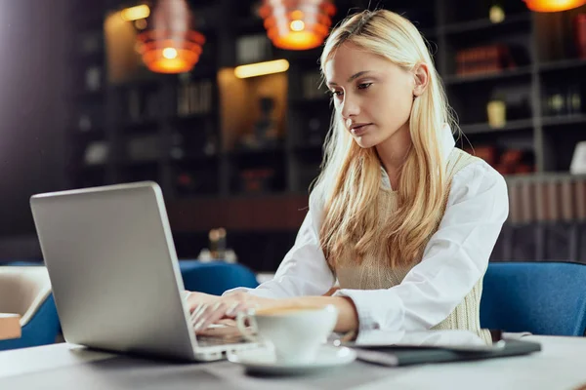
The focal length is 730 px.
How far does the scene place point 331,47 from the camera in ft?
4.79

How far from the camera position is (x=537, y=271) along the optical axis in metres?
1.45

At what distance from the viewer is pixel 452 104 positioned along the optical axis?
5387mm

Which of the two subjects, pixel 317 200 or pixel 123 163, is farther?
pixel 123 163

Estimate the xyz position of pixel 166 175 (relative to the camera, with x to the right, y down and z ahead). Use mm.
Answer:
(-1153, -174, 6684)

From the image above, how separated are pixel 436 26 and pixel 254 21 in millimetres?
1650

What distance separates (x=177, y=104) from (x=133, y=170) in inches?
35.0

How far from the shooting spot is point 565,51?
5.07 metres

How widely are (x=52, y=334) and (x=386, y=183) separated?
1340 mm

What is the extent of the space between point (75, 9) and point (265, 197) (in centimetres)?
296

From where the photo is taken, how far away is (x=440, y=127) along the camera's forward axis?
4.89 ft

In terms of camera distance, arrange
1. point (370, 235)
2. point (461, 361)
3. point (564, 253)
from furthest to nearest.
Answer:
point (564, 253)
point (370, 235)
point (461, 361)

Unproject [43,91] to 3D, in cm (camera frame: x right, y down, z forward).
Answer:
(-237, -99, 696)

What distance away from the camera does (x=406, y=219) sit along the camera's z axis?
4.49 ft

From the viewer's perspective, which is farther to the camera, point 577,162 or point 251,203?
point 251,203

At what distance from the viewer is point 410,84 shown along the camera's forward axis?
1.46m

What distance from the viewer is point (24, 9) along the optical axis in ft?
22.7

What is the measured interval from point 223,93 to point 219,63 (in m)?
0.26

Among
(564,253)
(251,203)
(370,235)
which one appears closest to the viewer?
(370,235)

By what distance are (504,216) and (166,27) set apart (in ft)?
10.3

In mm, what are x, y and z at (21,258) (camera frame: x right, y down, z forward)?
(-2290, 541, 6195)

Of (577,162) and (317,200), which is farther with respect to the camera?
(577,162)

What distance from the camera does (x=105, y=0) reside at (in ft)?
23.6
